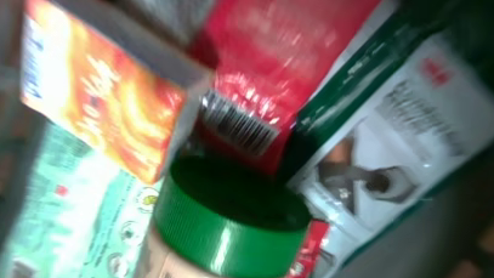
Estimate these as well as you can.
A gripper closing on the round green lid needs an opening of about 5.9 cm.
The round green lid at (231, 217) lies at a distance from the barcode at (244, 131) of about 5.5 cm.
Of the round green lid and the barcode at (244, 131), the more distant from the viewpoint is the barcode.
